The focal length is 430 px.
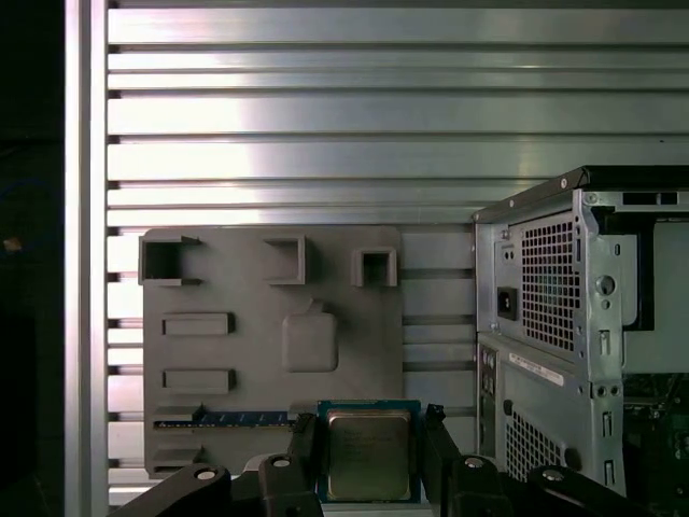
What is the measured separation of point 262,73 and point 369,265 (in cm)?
19.3

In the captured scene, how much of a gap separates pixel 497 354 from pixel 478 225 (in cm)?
11.1

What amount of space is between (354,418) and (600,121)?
0.365 metres

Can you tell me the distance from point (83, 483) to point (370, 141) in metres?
0.388

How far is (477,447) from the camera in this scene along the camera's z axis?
359 mm

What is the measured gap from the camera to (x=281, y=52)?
37.2cm

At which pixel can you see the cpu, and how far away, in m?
(369,461), 0.150 m

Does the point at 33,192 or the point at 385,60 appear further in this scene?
the point at 33,192

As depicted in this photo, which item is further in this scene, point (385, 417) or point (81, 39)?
point (81, 39)

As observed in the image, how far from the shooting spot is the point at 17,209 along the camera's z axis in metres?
1.212

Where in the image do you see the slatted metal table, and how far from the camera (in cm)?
(323, 129), 37.1 cm

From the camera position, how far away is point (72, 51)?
369mm

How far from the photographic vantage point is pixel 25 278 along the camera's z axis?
120.8 cm

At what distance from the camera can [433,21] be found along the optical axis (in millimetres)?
373

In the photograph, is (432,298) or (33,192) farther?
(33,192)

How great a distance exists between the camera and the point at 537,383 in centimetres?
25.2

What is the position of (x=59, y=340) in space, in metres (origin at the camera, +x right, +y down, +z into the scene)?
(-0.809, 0.219, 1.206)

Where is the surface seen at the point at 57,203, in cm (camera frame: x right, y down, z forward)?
(-82.0, -17.6, 121.3)

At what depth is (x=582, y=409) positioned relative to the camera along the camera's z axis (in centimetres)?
20.2
